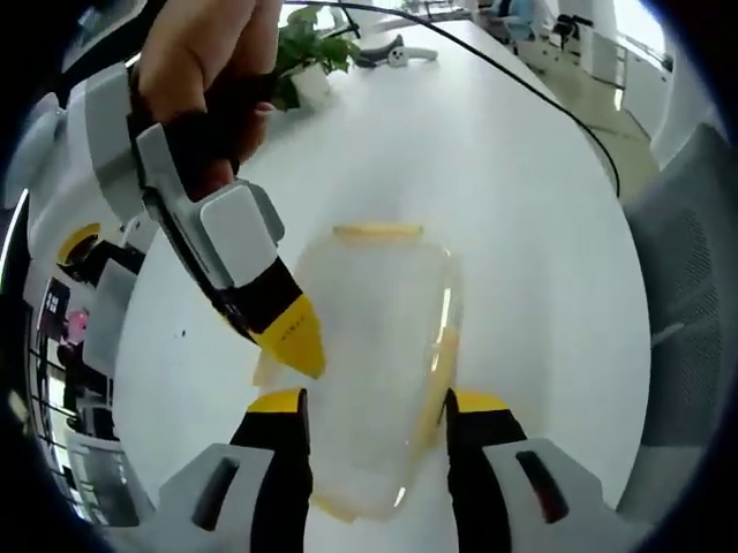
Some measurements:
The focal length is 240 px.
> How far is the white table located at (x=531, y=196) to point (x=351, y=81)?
About 60.0 centimetres
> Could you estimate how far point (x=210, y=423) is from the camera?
About 21.8 centimetres
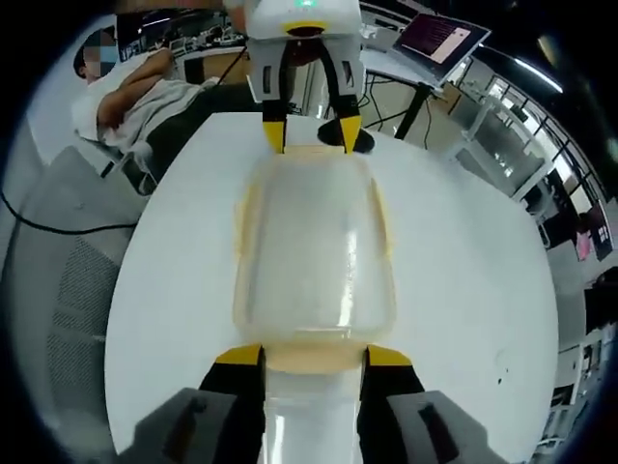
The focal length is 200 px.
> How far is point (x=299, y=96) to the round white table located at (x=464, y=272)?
About 184.6 centimetres
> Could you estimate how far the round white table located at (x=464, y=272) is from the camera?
About 25.1 centimetres
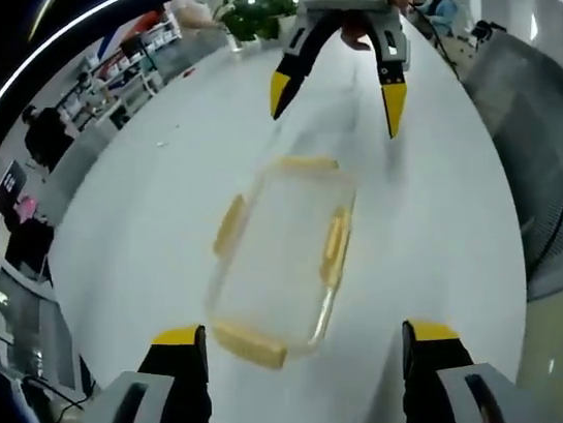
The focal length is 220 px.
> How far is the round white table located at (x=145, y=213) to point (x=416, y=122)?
About 41.7 centimetres
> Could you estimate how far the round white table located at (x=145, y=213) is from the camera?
About 29.6 centimetres
